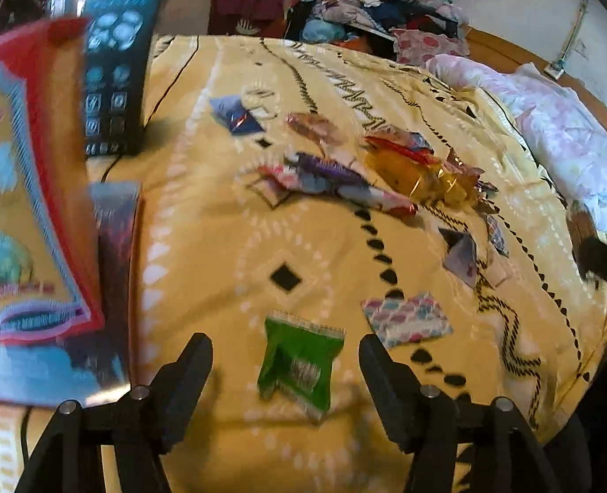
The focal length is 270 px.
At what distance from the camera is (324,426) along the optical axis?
12.1 cm

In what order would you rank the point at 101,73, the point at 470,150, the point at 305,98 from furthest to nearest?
the point at 470,150 → the point at 305,98 → the point at 101,73

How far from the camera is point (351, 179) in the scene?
10.02 inches

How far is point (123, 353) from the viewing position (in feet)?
0.355

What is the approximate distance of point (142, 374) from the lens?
11.6cm

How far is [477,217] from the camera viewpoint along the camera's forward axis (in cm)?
34.1

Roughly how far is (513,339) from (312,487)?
0.233 m

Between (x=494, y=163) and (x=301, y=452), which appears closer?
(x=301, y=452)

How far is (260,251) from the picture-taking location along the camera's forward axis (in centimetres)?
19.5

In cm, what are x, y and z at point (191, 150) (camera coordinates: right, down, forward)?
(-11.1, -10.0, 24.7)

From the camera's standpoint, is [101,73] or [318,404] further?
[101,73]

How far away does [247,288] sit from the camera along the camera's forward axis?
17.2 cm

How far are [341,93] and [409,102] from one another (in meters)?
0.237

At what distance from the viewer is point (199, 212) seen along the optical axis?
7.92 inches

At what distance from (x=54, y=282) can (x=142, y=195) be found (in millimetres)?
140

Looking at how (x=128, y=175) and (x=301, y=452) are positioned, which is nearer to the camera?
(x=301, y=452)

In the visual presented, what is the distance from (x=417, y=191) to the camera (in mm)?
302

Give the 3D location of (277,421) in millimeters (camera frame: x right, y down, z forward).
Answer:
(-12, 90, 119)

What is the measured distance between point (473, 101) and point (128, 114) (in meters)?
0.829

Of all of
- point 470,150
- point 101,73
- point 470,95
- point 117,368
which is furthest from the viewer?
point 470,95

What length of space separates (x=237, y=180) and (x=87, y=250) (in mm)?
149

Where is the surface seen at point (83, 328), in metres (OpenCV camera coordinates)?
(-0.114, 0.040, 0.103)

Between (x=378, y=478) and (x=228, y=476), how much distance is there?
82 mm
